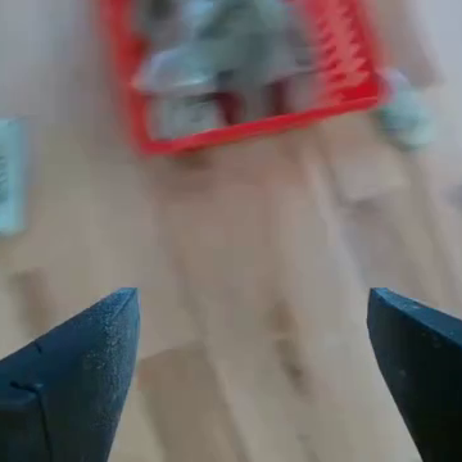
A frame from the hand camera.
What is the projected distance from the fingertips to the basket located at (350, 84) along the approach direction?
12.0 cm

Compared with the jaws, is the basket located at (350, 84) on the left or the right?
right

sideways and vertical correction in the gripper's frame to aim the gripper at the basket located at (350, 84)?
right: 5.4 cm, up: 5.2 cm

